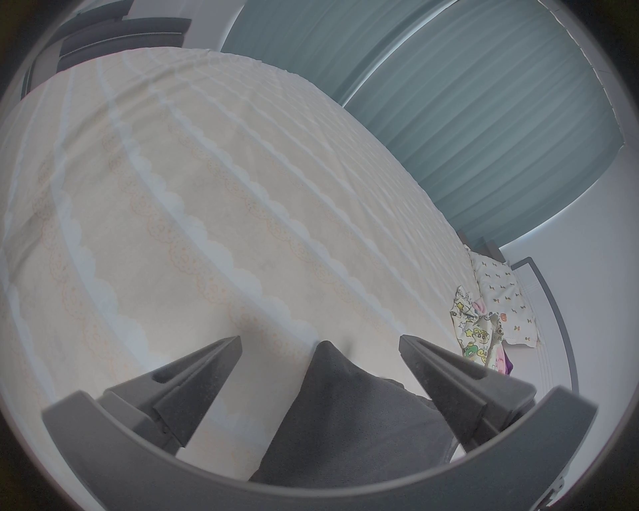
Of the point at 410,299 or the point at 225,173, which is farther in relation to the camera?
the point at 410,299

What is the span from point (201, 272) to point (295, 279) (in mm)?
73

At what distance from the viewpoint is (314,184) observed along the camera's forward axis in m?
0.224

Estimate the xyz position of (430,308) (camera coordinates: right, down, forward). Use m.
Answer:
(0.197, 0.093, 0.267)

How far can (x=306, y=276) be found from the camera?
15.0 cm

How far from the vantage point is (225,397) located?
76 mm

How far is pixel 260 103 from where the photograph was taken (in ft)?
0.859

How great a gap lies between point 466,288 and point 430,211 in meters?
0.381

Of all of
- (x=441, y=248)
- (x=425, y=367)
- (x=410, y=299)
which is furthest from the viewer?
(x=441, y=248)

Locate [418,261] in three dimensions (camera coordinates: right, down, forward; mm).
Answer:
(203, 11, 322)

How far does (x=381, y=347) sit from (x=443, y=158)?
1.448 meters

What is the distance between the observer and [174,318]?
3.15 inches

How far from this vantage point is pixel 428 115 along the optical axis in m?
0.870

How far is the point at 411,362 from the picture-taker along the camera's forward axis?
7.4cm

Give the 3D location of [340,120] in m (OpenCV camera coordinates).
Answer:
(0.085, -0.519, 0.555)

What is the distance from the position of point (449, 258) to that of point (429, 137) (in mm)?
1020

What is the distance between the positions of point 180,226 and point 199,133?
0.133 metres

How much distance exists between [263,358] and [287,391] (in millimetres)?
29

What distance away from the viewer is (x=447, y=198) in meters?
1.152

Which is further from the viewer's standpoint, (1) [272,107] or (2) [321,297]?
(1) [272,107]

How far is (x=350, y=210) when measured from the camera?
0.811 ft

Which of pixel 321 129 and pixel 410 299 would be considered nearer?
pixel 410 299

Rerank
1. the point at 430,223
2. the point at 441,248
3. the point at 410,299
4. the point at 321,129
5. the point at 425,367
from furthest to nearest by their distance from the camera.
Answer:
the point at 430,223 > the point at 441,248 > the point at 321,129 > the point at 410,299 > the point at 425,367
